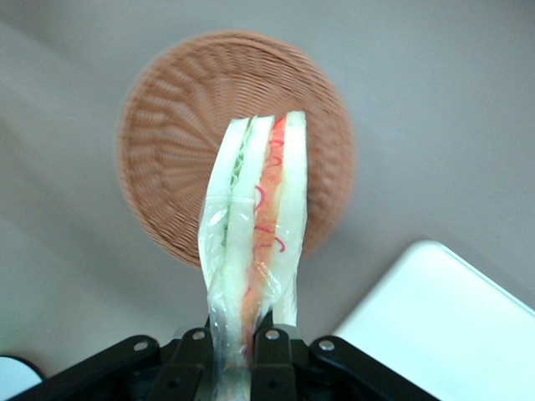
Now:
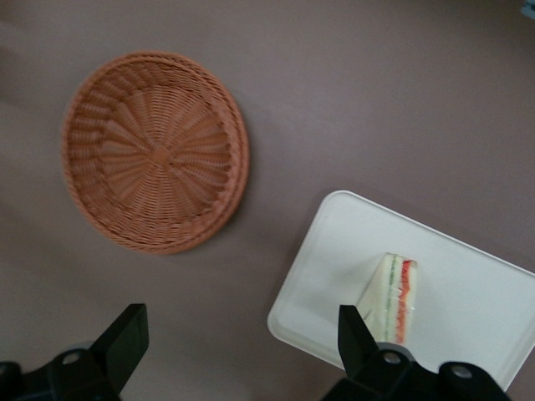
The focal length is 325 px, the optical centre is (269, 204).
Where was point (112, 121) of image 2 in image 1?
[182, 104]
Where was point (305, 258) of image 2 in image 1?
[371, 305]
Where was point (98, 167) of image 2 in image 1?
[155, 155]
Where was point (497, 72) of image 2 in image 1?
out of view
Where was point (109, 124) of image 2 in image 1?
[178, 107]
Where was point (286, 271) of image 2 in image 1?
[346, 313]
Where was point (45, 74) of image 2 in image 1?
[109, 27]
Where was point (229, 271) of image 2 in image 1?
hidden
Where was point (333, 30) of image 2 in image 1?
[479, 55]
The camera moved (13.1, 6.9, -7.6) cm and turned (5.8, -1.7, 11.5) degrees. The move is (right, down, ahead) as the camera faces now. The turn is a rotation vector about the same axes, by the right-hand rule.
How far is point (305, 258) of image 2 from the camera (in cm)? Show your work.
Match in image 1: (371, 305)
Lens distortion: small
Corrected for the turn = (371, 305) rotated by (-5.8, 1.7, -11.5) degrees = (408, 319)
Parallax in x = 408 - 305 = 103 px
Pixels from centre = 408 - 269 = 139 px
Depth = (focal length · move right - pixels from centre · move ahead) / parallax = (325 · 13.1 - 139 · (-7.6)) / 103 = (4257.5 - (-1056.4)) / 103 = 5313.9 / 103 = 51.6 cm
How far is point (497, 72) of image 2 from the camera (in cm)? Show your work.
Match in image 1: out of view, so can't triangulate
Depth ≈ 45.0 cm
